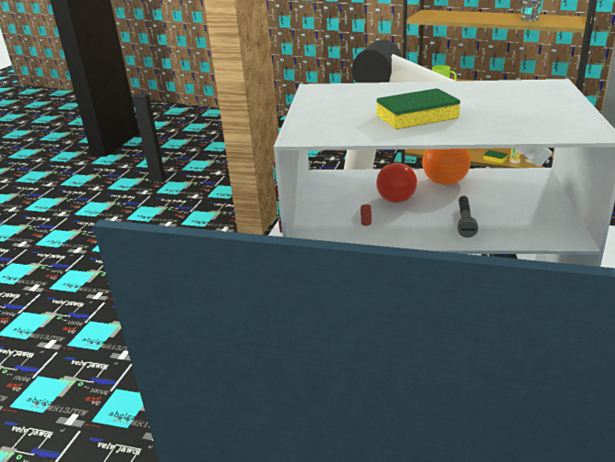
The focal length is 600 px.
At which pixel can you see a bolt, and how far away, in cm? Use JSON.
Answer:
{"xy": [467, 222], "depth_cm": 88.7}

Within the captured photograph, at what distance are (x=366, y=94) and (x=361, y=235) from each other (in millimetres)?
244

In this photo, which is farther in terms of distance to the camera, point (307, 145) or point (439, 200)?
point (439, 200)

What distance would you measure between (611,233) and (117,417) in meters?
1.611

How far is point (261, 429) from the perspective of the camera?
41.04 inches

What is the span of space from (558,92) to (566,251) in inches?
10.90

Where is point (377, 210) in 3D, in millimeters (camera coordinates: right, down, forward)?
(117, -34, 995)

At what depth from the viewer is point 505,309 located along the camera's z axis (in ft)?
2.559

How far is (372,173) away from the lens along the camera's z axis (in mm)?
1121

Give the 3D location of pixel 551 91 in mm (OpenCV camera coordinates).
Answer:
(399, -228, 960)

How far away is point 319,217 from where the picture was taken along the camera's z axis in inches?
38.83

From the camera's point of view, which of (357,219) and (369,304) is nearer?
(369,304)

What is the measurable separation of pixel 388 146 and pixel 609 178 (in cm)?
31.1

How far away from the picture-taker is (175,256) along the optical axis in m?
0.898

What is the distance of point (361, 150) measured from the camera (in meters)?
1.513

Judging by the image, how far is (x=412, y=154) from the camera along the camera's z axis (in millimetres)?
2910

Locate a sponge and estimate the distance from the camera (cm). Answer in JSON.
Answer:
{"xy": [417, 108], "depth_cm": 84.4}

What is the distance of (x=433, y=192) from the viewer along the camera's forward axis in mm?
1040
